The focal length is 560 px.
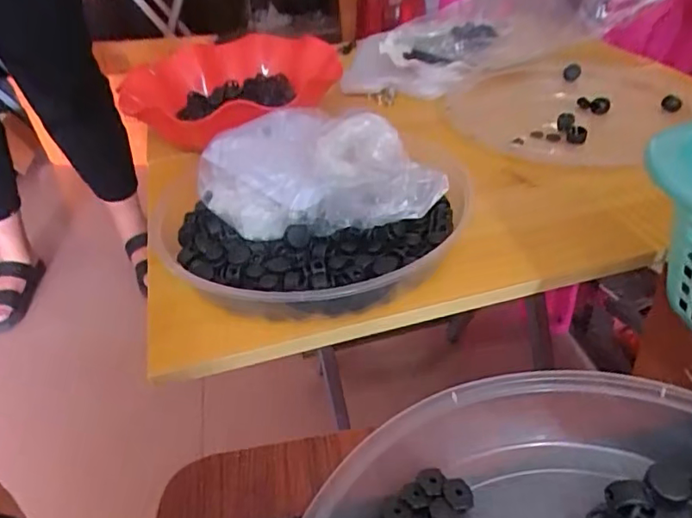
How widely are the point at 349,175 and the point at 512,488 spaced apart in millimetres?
205

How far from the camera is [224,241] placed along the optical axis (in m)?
0.425

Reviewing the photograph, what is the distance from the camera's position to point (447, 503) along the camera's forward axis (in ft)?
0.801

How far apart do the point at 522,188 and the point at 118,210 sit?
103.0 cm

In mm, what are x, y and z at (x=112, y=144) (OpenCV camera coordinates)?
(-481, -235, 1143)

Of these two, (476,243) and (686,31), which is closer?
(476,243)

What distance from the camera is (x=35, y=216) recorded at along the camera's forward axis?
1726 mm

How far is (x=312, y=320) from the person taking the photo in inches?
14.38

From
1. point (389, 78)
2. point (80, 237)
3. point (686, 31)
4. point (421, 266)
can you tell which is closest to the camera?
point (421, 266)

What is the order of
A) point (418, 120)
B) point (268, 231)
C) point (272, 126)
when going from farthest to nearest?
point (418, 120), point (272, 126), point (268, 231)

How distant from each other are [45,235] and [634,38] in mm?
1655

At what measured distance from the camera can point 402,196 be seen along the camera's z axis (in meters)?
0.385

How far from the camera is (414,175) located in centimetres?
39.4

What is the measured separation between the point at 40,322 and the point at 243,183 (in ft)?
5.204

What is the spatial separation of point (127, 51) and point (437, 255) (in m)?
1.597

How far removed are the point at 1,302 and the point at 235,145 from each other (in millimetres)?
981

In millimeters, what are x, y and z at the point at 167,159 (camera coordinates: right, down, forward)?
(-183, -102, 572)

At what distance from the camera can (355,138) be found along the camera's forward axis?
1.217ft

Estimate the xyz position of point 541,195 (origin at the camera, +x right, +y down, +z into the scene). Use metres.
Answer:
(0.159, -0.052, 0.468)

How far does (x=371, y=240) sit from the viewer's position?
1.338 ft

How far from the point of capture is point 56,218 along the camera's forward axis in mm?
1723

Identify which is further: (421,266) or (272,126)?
(272,126)

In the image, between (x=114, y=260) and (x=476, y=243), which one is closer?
(x=476, y=243)
